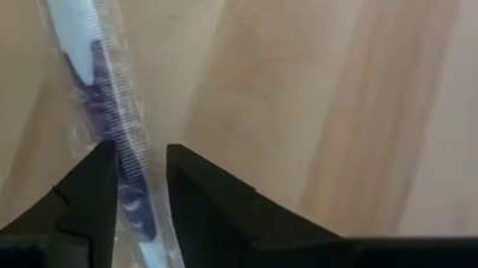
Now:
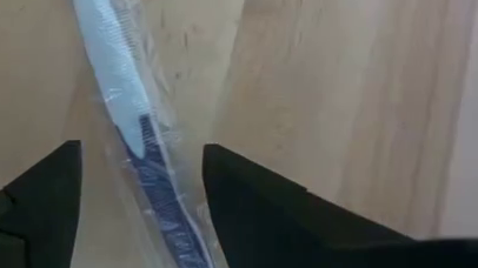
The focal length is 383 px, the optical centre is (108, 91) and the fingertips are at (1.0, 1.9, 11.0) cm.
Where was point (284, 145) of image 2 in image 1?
[269, 96]
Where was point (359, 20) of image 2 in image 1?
out of view
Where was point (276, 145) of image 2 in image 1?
[261, 96]
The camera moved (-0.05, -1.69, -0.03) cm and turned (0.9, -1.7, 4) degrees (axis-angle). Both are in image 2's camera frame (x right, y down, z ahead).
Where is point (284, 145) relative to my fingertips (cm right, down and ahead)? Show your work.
Match in image 1: (269, 96)
Lens distortion: small
Without the rotation = (269, 96) rotated by (-0.9, 1.7, -4) degrees = (283, 90)
Disparity in y = 90 − 145 = -55 px
Pixels from centre = 90 − 91 = -1 px
Depth = (focal length × move down − pixels from centre × move ahead) ÷ disparity = (383 × (-1.69) − (-1) × (-0.03)) ÷ (-55) = (-647.27 − 0.03) ÷ (-55) = -647.3 ÷ (-55) = 11.8 cm
Right of the camera = (x − centre x) × depth ÷ focal length = (284 − 108) × 11.8 ÷ 383 = 5.4 cm
Down from the camera = (y − centre y) × depth ÷ focal length = (145 − 91) × 11.8 ÷ 383 = 1.7 cm
From the fingertips = (right, down, depth) − fingertips = (5.4, 1.7, 11.8) − (1.0, 1.9, 11.0) = (4.4, -0.2, 0.8) cm
Between the fingers? maybe
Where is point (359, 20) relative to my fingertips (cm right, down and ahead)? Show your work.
Match in image 1: out of view, so can't triangulate
Depth by eye ≈ 11.9 cm
Right of the camera = (x − centre x) × depth ÷ focal length = (359 − 108) × 11.9 ÷ 383 = 7.8 cm
Down from the camera = (y − centre y) × depth ÷ focal length = (20 − 91) × 11.9 ÷ 383 = -2.2 cm
From the fingertips = (right, down, depth) − fingertips = (7.8, -2.2, 11.9) − (1.0, 1.9, 11.0) = (6.8, -4.1, 0.9) cm
Between the fingers? no
